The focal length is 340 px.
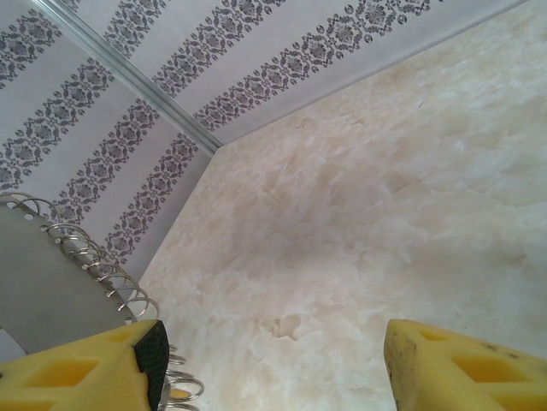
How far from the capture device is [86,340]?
78 mm

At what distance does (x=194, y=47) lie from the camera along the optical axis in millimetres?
709

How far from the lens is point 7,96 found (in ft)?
2.246

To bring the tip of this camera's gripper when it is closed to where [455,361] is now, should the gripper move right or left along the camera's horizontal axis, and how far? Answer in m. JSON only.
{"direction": "right", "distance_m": 0.037}

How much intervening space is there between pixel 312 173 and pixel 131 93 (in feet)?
1.941

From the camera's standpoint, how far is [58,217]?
0.717 meters

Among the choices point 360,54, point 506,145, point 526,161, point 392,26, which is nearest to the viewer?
point 526,161

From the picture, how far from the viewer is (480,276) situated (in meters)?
0.250

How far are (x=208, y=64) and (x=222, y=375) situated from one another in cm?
62.3

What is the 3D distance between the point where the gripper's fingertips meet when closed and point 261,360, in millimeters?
289

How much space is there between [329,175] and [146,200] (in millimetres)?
547

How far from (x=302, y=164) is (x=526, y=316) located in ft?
1.237

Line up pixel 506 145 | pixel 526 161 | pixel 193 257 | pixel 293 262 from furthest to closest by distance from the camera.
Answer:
pixel 193 257 → pixel 293 262 → pixel 506 145 → pixel 526 161

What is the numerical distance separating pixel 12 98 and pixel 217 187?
18.03 inches

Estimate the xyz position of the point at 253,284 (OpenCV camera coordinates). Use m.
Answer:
(-0.027, 0.100, 0.446)

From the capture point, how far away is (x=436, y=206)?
315mm

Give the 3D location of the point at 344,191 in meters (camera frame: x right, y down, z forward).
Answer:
(0.089, -0.022, 0.426)

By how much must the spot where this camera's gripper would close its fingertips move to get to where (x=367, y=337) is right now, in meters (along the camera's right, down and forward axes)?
(0.080, 0.074, 0.192)

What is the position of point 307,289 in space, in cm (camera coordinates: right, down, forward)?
(3.7, 8.9, 37.1)

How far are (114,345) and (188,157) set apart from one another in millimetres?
898

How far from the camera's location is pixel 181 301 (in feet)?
1.839

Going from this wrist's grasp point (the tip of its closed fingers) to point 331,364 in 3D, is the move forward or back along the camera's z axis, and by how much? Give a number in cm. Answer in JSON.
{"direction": "forward", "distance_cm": 20.1}

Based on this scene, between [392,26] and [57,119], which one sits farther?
[57,119]

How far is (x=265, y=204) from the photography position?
1.816 feet

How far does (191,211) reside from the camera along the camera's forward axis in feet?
2.589

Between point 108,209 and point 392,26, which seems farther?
point 108,209
